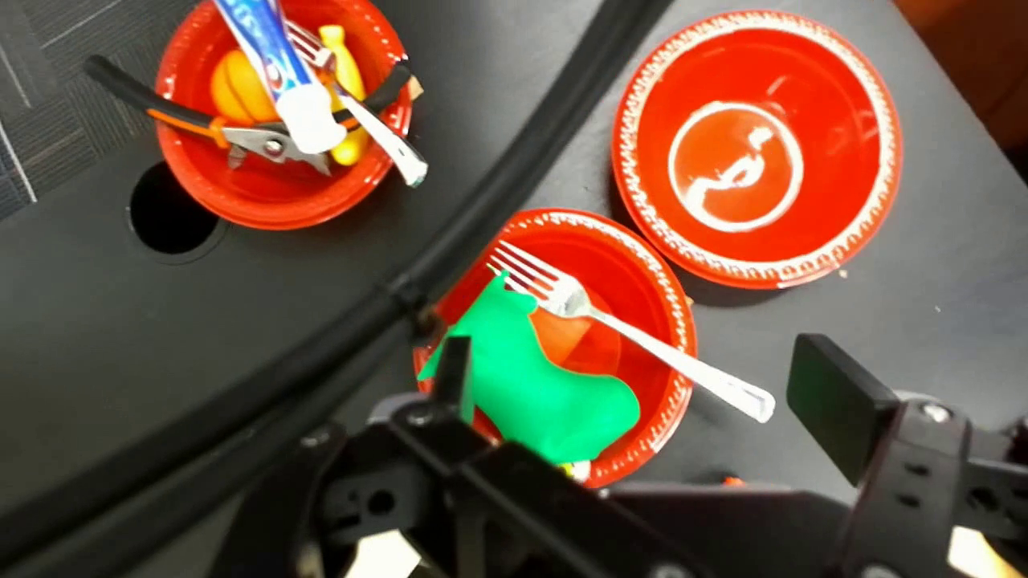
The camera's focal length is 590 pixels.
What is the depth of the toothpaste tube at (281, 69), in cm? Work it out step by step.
Physical span ≈ 2.8 cm
Opposite edges: (262, 80), (301, 58)
Apparent span = √((301 − 262)² + (80 − 58)²) = 45 px
Distance from the camera = focal length × physical span / apparent span = 590 × 2.8 / 45 = 36.7 cm
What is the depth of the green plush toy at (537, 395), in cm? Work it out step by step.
Physical span ≈ 10.8 cm
Opposite edges: (459, 321), (599, 453)
Apparent span = √((599 − 459)² + (453 − 321)²) = 192 px
Distance from the camera = focal length × physical span / apparent span = 590 × 10.8 / 192 = 33.2 cm
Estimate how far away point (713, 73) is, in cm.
39.8
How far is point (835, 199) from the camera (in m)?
0.39
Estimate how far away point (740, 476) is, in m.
0.40
